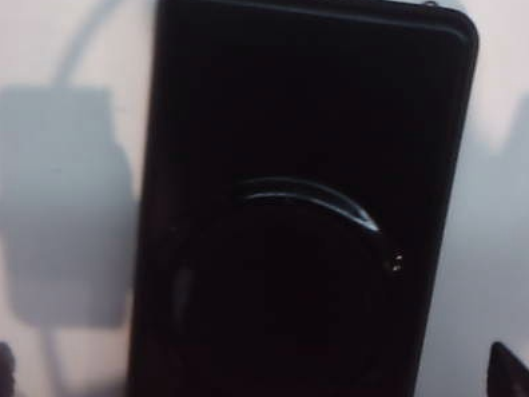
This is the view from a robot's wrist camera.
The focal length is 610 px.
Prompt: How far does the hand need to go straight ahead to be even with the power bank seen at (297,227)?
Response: I'd say 1.6 inches.

